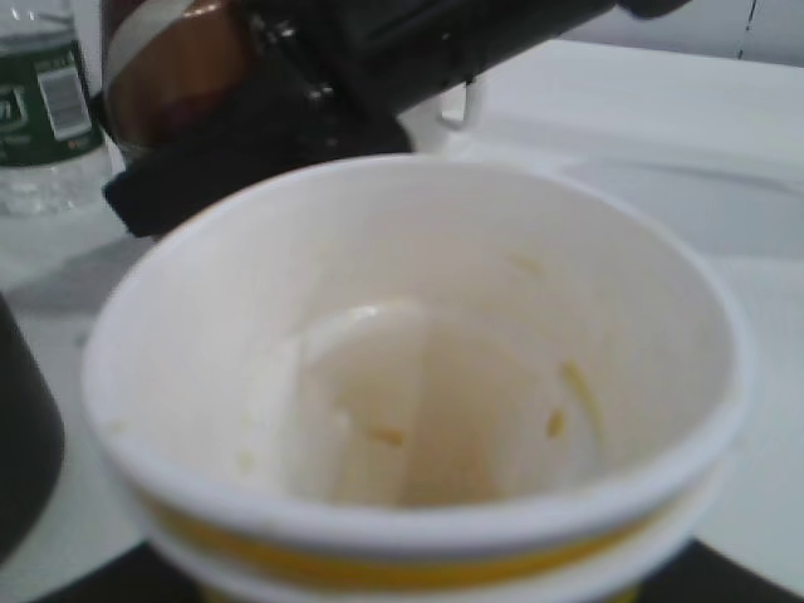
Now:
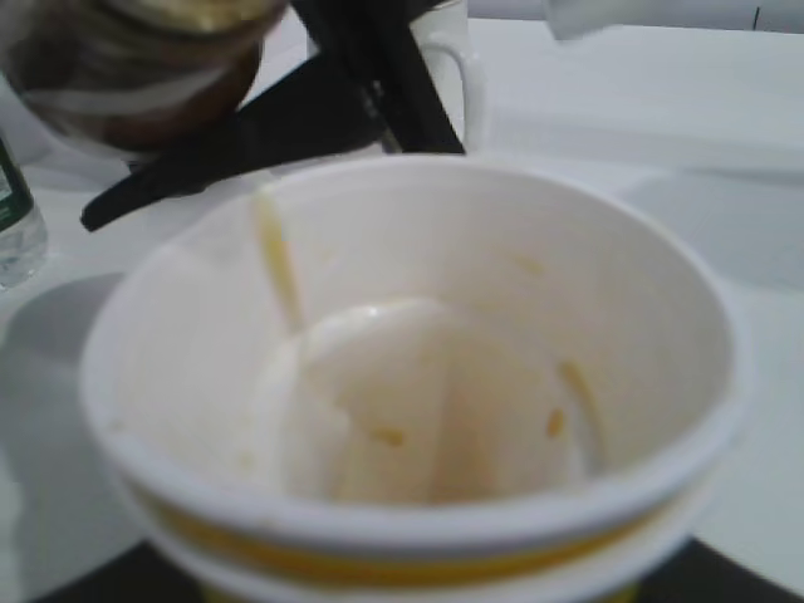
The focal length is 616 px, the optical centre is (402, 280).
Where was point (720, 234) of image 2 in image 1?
[670, 210]
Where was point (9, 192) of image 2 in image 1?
[89, 125]
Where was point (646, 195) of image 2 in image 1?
[615, 179]
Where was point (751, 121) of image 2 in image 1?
[717, 130]
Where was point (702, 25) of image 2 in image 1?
[693, 53]
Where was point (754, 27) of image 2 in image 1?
[740, 57]
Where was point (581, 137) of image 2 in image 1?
[568, 133]
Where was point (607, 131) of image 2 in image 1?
[591, 129]
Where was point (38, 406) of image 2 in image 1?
[110, 284]
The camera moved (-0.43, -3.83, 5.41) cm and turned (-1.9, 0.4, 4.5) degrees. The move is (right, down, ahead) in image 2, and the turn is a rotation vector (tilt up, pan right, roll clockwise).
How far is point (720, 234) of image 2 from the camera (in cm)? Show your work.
Match in image 1: (670, 210)
Lens distortion: small
With the camera's turn undone = (670, 210) rotated by (1.9, -0.4, -4.5) degrees = (659, 169)
Shift in y = 169 − 234 = -65 px
Pixels from centre = 169 − 280 = -111 px
Depth = (focal length × move down − pixels from centre × move ahead) ÷ shift = (616 × (-3.83) − (-111) × 5.41) ÷ (-65) = (-2359.28 − (-600.51)) ÷ (-65) = -1758.77 ÷ (-65) = 27.1 cm
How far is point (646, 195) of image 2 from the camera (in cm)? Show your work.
Match in image 1: (615, 179)
Lens distortion: small
With the camera's turn undone = (615, 179) rotated by (1.9, -0.4, -4.5) degrees = (602, 142)
Shift in y = 142 − 195 = -53 px
Pixels from centre = 142 − 280 = -138 px
Depth = (focal length × move down − pixels from centre × move ahead) ÷ shift = (616 × (-3.83) − (-138) × 5.41) ÷ (-53) = (-2359.28 − (-746.58)) ÷ (-53) = -1612.7 ÷ (-53) = 30.4 cm
